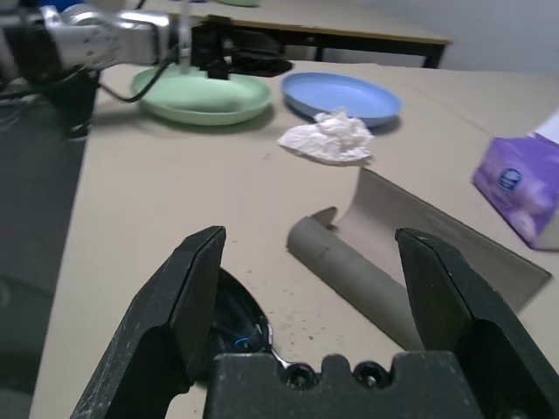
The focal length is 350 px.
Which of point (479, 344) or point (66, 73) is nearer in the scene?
point (479, 344)

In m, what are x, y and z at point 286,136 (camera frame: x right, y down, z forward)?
(0.014, -0.083, 0.412)

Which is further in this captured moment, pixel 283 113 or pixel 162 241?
pixel 283 113

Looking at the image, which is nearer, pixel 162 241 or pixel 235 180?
pixel 162 241

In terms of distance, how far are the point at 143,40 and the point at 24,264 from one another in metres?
1.12

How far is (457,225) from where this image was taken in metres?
0.25

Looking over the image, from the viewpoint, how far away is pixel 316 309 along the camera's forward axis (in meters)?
0.23

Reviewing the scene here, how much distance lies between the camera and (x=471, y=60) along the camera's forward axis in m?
1.72

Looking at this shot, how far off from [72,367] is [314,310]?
14.3cm

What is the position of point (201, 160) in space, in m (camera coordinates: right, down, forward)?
(-0.076, -0.048, 0.358)

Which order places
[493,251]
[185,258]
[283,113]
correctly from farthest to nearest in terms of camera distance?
[283,113] > [493,251] > [185,258]

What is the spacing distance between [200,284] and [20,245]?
1.43m

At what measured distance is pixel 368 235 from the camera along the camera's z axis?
0.997 feet

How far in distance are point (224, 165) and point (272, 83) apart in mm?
293

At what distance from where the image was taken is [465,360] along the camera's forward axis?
0.270ft

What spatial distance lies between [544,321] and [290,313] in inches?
7.66

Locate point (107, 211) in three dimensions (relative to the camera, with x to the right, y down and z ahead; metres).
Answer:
(-0.132, 0.004, 0.273)

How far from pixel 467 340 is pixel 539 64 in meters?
1.81

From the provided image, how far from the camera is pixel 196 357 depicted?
0.298ft

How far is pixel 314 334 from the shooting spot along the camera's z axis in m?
0.22

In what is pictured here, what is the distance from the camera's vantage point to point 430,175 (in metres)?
0.41

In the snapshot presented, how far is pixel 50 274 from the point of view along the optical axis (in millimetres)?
1133

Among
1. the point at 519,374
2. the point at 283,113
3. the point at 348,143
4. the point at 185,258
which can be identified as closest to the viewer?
the point at 519,374
